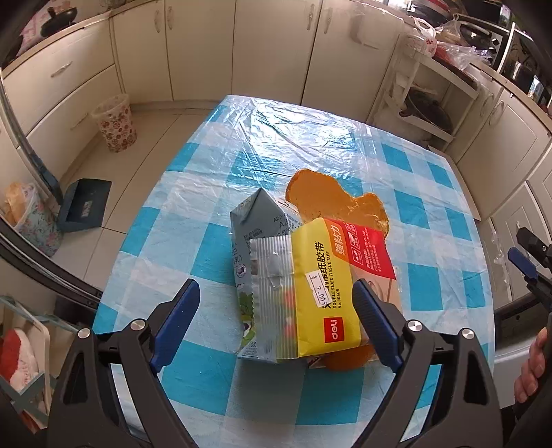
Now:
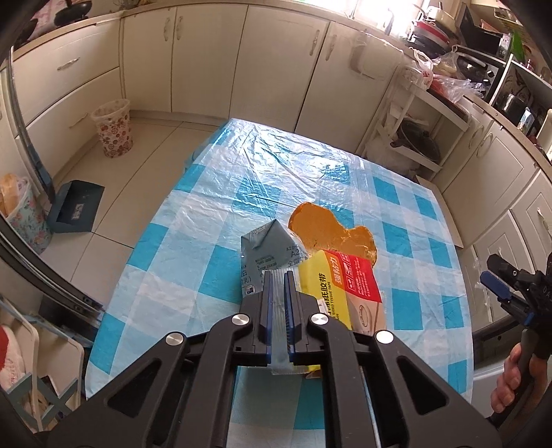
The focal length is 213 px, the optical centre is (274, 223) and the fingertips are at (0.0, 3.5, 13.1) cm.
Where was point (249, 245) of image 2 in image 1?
[236, 220]
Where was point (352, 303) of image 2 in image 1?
[358, 277]
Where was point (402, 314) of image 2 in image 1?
[420, 292]
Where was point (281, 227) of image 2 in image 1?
[268, 197]
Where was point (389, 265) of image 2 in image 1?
[403, 237]
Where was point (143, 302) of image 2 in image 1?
[135, 288]
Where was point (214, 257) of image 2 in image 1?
[207, 236]
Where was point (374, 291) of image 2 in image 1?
[387, 266]
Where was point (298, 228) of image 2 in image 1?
[297, 198]
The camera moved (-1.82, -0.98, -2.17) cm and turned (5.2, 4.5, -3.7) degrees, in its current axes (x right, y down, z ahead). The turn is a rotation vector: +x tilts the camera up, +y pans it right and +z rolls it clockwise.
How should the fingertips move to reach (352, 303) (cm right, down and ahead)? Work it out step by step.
Same point in image 1: (358, 277)
Lens distortion: too large to triangulate
Depth ~ 15.1 cm
Right of the camera ~ 6.1 cm
Down from the camera ~ 6.3 cm
From the fingertips = (right, down, depth) - fingertips = (6.1, 6.3, 15.1) - (0.0, 3.5, 13.1) = (6.1, 2.8, 2.0) cm
Between the fingers? no
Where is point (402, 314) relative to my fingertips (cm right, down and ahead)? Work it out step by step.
Same point in image 1: (420, 292)
Lens distortion: too large to triangulate
Depth ~ 20.9 cm
Right of the camera ~ 15.7 cm
Down from the camera ~ 11.1 cm
From the fingertips = (right, down, depth) - fingertips = (15.7, 11.1, 20.9) - (0.0, 3.5, 13.1) = (15.7, 7.6, 7.8) cm
Between the fingers? no
